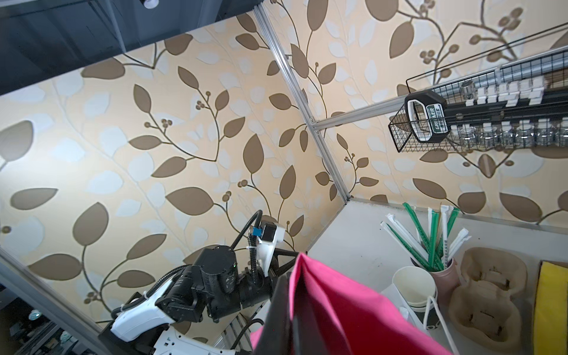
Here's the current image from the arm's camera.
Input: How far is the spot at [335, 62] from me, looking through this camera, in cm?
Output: Maybe 72.4 centimetres.
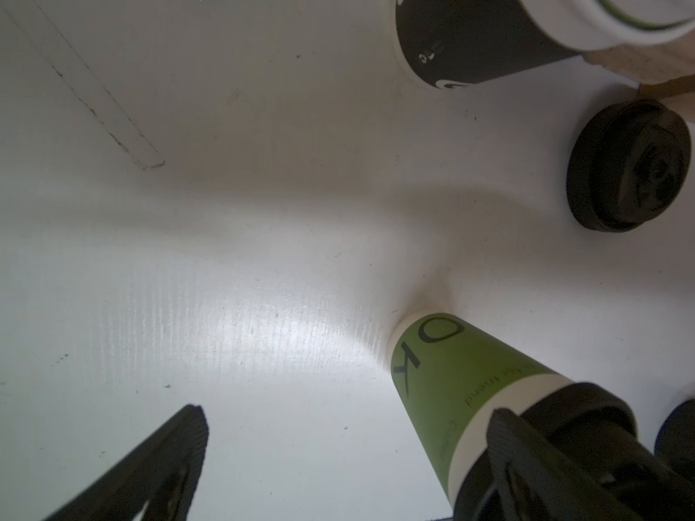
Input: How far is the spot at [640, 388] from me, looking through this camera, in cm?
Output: Maybe 30.5 centimetres.
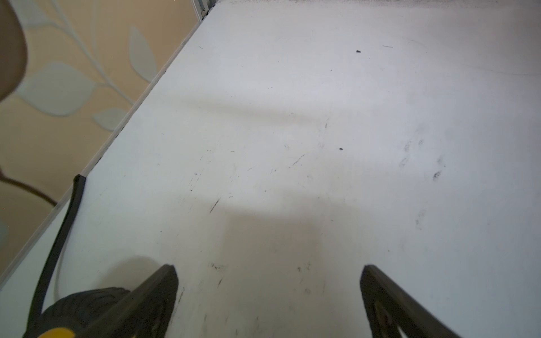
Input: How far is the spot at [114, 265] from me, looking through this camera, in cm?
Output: Maybe 14.8 centimetres.
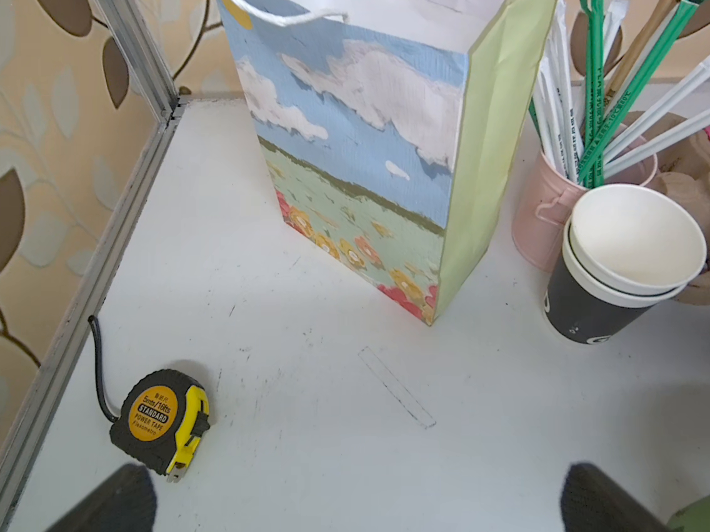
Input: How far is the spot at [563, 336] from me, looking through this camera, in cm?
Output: Maybe 39.5 centimetres.
